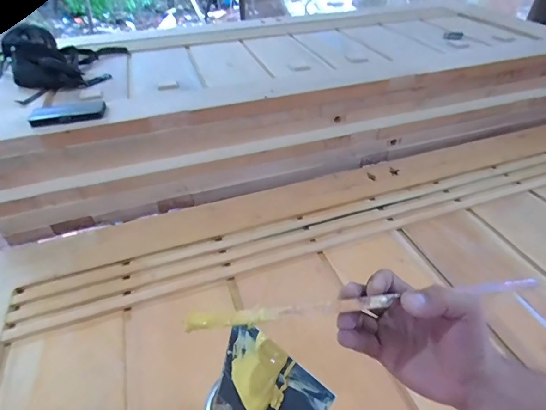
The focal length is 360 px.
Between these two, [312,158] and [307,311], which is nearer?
[307,311]

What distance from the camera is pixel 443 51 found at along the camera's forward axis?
134.1 cm

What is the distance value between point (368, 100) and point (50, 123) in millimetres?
871

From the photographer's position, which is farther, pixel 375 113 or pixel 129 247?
pixel 375 113

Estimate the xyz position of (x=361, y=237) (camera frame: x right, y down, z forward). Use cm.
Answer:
(22.0, 8.1, 88.5)

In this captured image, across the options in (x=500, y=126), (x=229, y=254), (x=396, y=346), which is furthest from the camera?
(x=500, y=126)

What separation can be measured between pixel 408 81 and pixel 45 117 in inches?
40.04

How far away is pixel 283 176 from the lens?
3.731 feet

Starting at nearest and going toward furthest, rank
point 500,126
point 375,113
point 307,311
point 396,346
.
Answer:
point 396,346 → point 307,311 → point 375,113 → point 500,126

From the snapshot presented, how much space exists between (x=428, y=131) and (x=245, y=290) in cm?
85.3

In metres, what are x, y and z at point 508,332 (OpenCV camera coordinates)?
(0.439, 0.236, 0.658)

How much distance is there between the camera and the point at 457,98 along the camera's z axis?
3.865 ft

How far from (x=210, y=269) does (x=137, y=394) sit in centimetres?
28.2

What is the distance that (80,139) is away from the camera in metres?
0.896

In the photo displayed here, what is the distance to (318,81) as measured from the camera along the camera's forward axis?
1.142 metres

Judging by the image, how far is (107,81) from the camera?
3.753 ft

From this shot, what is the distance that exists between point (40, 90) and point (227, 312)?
837mm

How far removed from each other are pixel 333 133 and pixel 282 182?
226mm

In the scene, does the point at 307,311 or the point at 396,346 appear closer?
the point at 396,346

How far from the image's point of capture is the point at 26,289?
80.7 cm

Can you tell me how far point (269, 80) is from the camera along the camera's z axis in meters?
1.116

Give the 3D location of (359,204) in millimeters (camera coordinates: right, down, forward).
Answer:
(240, -3, 987)

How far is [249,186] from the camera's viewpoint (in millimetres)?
1117
